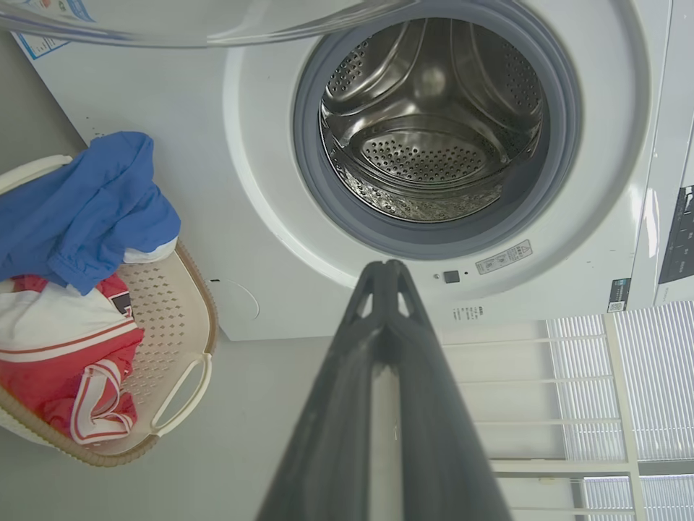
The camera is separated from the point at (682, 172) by 0.36 metres.
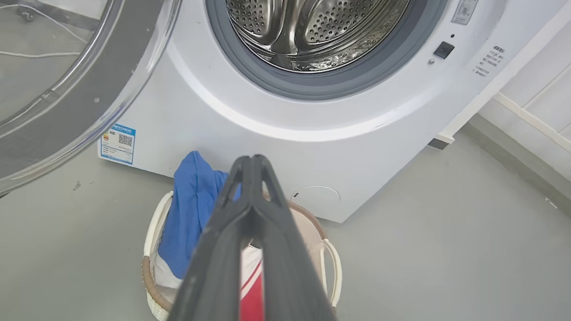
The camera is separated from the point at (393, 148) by 0.58 metres.
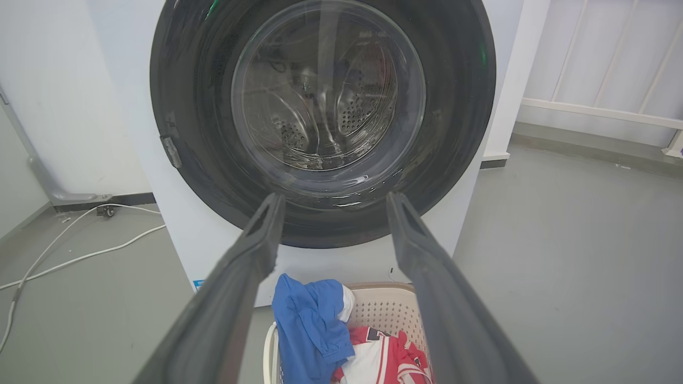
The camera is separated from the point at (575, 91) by 1.48 metres.
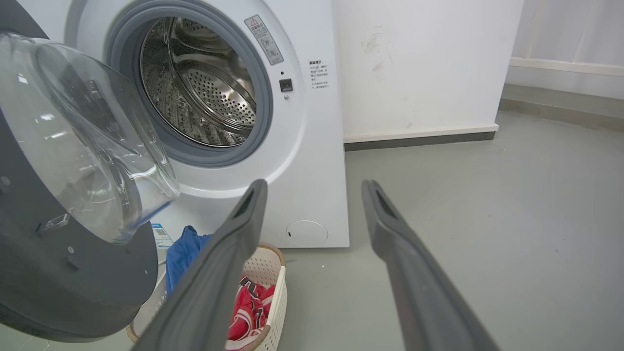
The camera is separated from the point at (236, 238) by 0.08 metres.
